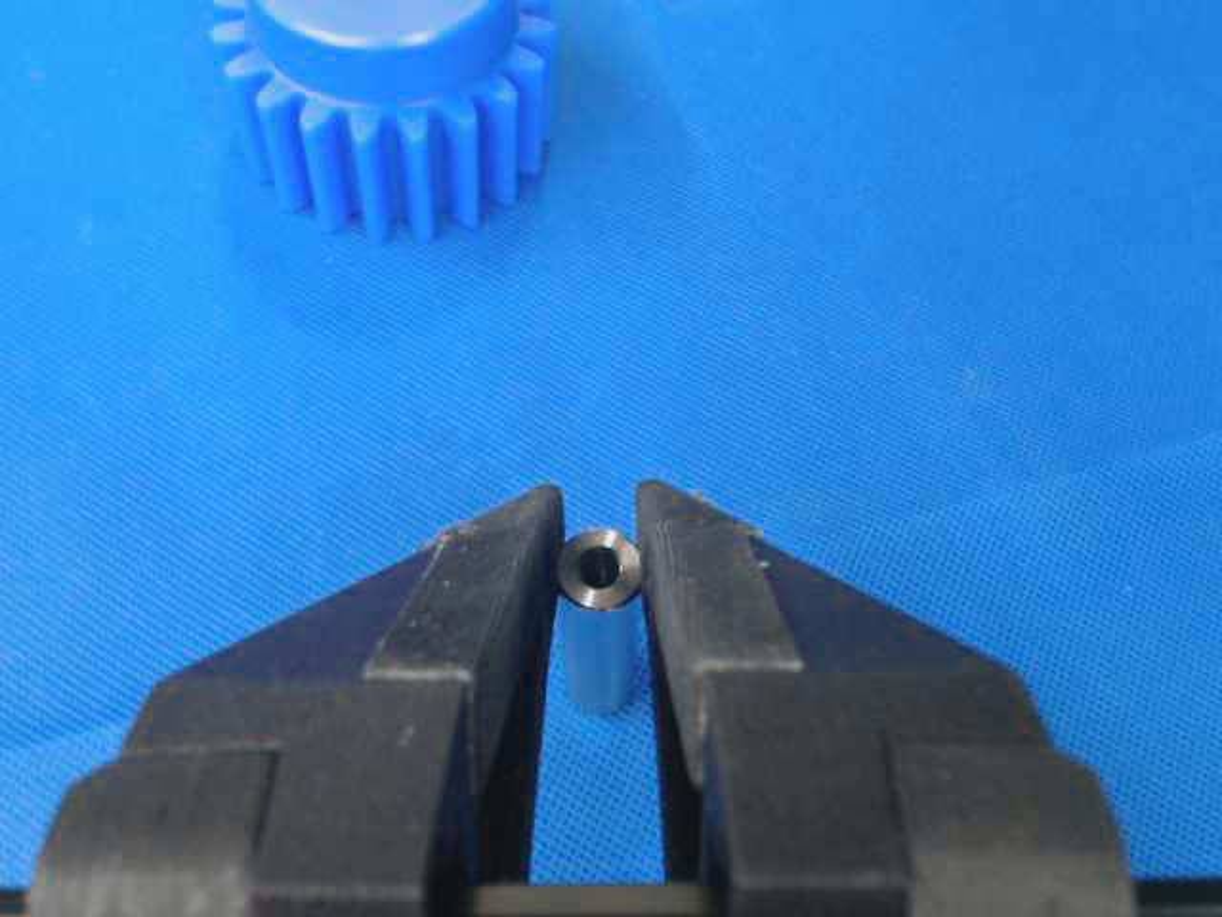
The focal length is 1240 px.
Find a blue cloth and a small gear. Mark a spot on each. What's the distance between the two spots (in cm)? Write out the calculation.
Blue cloth: at (863, 272), depth ≈ 25.1 cm
Small gear: at (388, 113), depth ≈ 22.4 cm
Offset across the image ≈ 9.5 cm
Depth offset = 25.1 - 22.4 = 2.7 cm
Total distance = √(offset across the image² + depth offset²) = √(9.5² + 2.7²) = 9.9 cm
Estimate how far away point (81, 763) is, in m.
0.193
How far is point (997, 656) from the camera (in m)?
0.212
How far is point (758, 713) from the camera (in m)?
0.083
